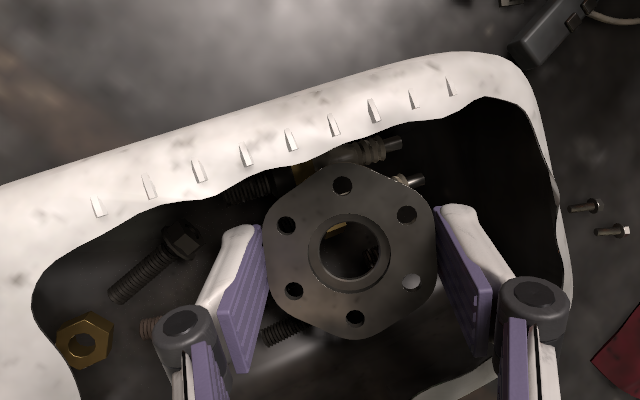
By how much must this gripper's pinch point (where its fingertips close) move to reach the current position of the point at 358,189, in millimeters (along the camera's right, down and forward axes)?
(3, -25, -2)

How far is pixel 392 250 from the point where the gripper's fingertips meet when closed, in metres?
0.015

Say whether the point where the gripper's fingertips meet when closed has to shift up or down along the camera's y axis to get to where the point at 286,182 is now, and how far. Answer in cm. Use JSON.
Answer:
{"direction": "up", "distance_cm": 2.7}

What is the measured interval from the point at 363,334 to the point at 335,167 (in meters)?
0.059

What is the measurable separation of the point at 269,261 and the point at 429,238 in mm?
55

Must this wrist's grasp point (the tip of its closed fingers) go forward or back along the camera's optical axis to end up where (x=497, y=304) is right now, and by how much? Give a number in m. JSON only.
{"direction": "back", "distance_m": 0.037}

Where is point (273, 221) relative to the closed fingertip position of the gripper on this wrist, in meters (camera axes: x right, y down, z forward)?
(-0.026, -0.014, 0.002)

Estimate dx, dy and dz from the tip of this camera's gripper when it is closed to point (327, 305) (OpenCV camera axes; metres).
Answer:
(-0.007, 0.016, 0.005)

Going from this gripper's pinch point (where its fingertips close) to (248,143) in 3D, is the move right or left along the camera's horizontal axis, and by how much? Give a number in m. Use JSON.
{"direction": "left", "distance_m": 0.027}

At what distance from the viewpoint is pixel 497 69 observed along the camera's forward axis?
110 mm

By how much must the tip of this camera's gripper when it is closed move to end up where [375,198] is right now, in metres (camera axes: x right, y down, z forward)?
(0.008, -0.022, -0.002)

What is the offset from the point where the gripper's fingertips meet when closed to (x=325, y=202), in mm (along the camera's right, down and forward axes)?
(-8, -20, -1)

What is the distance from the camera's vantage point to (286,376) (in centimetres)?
16.1

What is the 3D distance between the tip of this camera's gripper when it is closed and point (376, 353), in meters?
0.050

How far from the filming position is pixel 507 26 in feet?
0.583

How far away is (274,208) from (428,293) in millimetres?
60

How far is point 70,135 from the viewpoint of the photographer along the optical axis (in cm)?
14.0

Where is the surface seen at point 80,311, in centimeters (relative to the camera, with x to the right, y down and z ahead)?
(-8.7, 4.1, 14.5)

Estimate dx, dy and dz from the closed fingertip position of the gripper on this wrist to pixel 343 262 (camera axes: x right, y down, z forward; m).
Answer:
(0.000, 0.005, 0.035)

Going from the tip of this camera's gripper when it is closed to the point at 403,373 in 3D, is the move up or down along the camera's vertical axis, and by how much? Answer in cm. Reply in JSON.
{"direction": "down", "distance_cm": 4.1}
